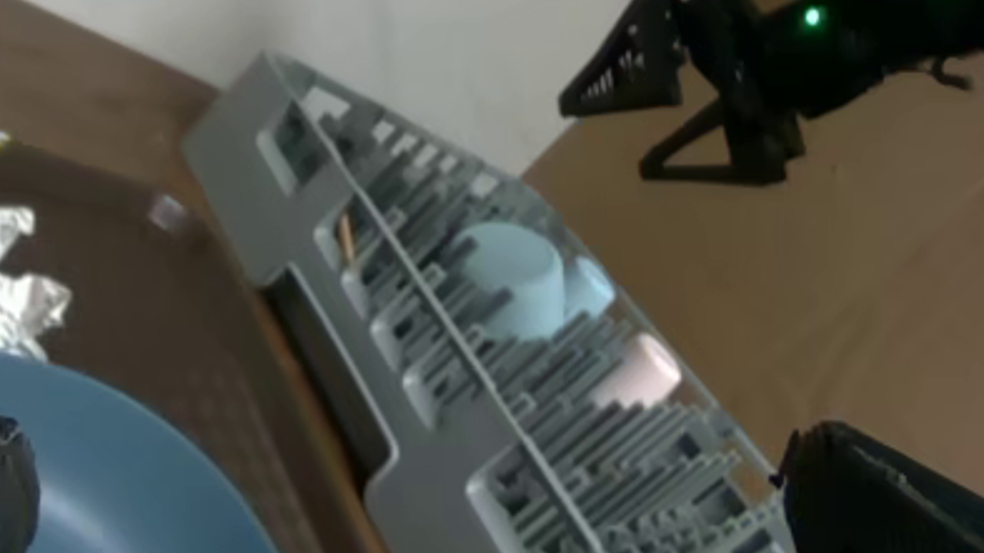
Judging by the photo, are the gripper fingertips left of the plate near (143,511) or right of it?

Right.

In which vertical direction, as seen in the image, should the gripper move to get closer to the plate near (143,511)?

Down.

